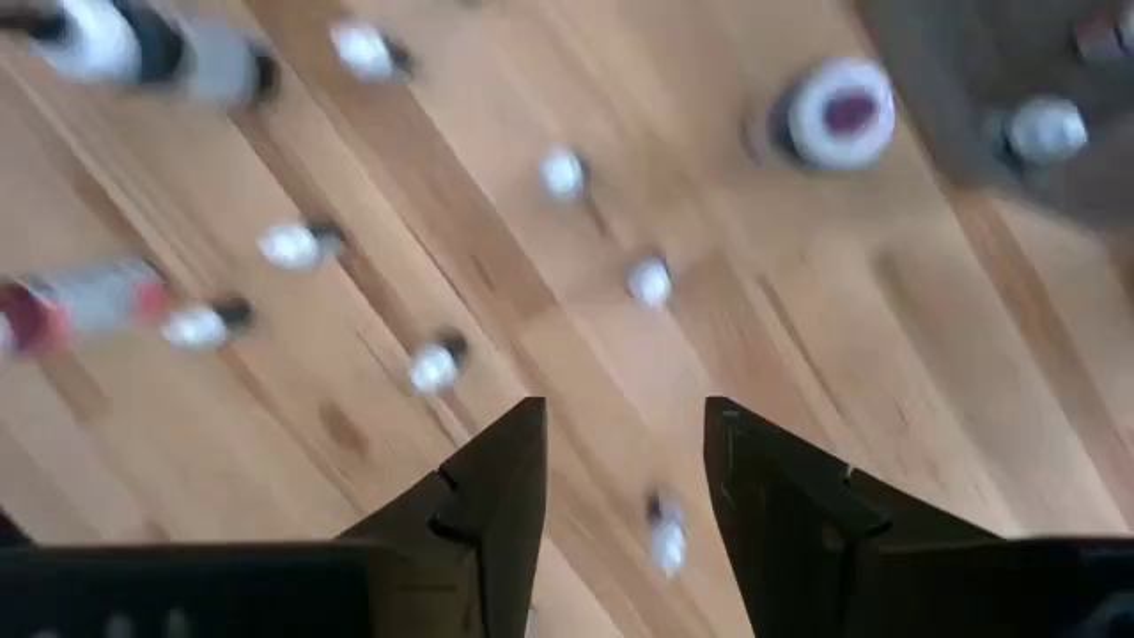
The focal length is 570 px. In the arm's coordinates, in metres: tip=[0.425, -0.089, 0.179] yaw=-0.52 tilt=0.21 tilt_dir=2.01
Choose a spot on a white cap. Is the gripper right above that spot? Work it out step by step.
White cap: pixel (647, 280)
Where the gripper would land: (659, 289)
Error right in the image ≈ -0.005 m
Error up in the image ≈ 0.004 m
Image right, in the arm's axes = (cos(yaw), sin(yaw)) = (cos(-0.52), sin(-0.52)) = (0.868, -0.497)
Image up, in the arm's axes = (-sin(yaw), cos(yaw)) = (0.497, 0.868)
Move = error right × image right + error up × image up = -0.005 × (0.868, -0.497) + 0.004 × (0.497, 0.868) = (-0.002, 0.006) m
Goal = tip + move = (0.425, -0.089) + (-0.002, 0.006) = (0.423, -0.083) m
Distance to move = √((-0.002)² + 0.006²) = 0.006 m
Lined up (within 0.02 m)? 0.006 < 0.02, so yes
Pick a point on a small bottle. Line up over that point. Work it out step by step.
Small bottle: pixel (89, 302)
Where the gripper would land: (659, 289)
Error right in the image ≈ -0.276 m
Error up in the image ≈ -0.012 m
Image right, in the arm's axes = (cos(yaw), sin(yaw)) = (cos(-0.52), sin(-0.52)) = (0.868, -0.497)
Image up, in the arm's axes = (-sin(yaw), cos(yaw)) = (0.497, 0.868)
Move = error right × image right + error up × image up = -0.276 × (0.868, -0.497) + (-0.012) × (0.497, 0.868) = (-0.246, 0.127) m
Goal = tip + move = (0.425, -0.089) + (-0.246, 0.127) = (0.179, 0.038) m
Distance to move = √((-0.246)² + 0.127²) = 0.277 m
Lined up to begin with (within 0.02 m)? 0.277 ≥ 0.02, so no
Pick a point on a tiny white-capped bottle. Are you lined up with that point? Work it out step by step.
Tiny white-capped bottle: pixel (296, 245)
Where the gripper would land: (659, 289)
Error right in the image ≈ -0.168 m
Error up in the image ≈ 0.016 m
Image right, in the arm's axes = (cos(yaw), sin(yaw)) = (cos(-0.52), sin(-0.52)) = (0.868, -0.497)
Image up, in the arm's axes = (-sin(yaw), cos(yaw)) = (0.497, 0.868)
Move = error right × image right + error up × image up = -0.168 × (0.868, -0.497) + 0.016 × (0.497, 0.868) = (-0.138, 0.097) m
Goal = tip + move = (0.425, -0.089) + (-0.138, 0.097) = (0.287, 0.008) m
Distance to move = √((-0.138)² + 0.097²) = 0.169 m
Lined up (within 0.02 m)? 0.169 ≥ 0.02, so no
